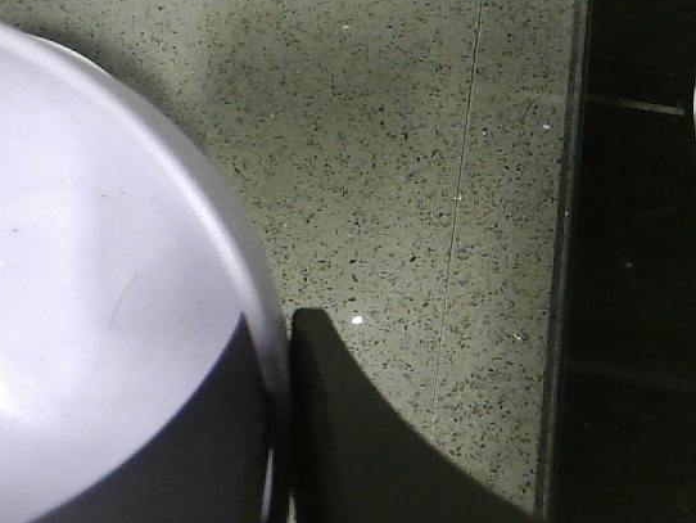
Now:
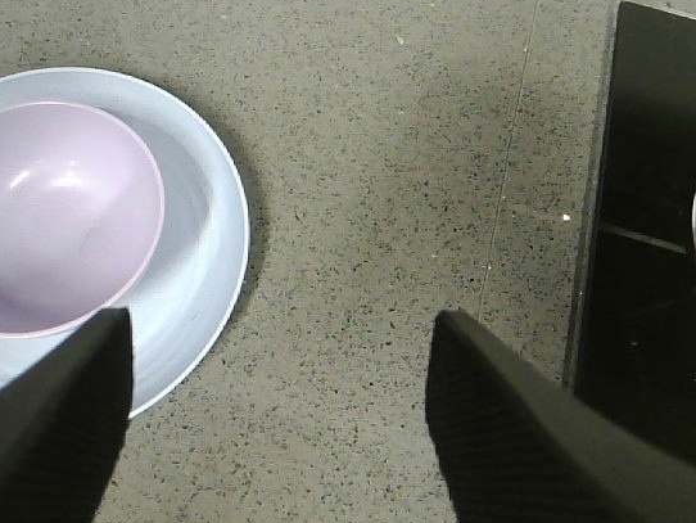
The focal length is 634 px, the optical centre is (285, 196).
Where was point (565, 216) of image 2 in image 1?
[545, 125]
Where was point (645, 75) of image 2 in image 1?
out of view
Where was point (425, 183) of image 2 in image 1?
[380, 108]
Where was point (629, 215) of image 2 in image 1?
[620, 114]
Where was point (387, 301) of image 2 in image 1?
[346, 253]
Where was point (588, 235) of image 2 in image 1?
[573, 143]
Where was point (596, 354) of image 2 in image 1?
[586, 283]
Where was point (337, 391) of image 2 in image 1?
hidden
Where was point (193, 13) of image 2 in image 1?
out of view
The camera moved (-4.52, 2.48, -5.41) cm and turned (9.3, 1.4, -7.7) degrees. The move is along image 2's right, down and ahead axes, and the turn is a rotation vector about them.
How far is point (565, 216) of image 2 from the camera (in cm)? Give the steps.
Match in image 1: (545, 125)
Lens distortion: small
Corrected for the turn = (545, 125) rotated by (-9.3, -1.4, 7.7) degrees = (527, 262)
Shift in y = 262 - 216 = 46 px
Pixels from centre = 262 - 196 = 66 px
Depth = (focal length * move down - pixels from centre * move ahead) / shift = (634 * 2.48 - 66 * (-5.41)) / 46 = (1572.32 - (-357.06)) / 46 = 1929.38 / 46 = 41.9 cm
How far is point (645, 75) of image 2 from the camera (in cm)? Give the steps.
Match in image 1: out of view, so can't triangulate
Depth by eye ~ 46.0 cm
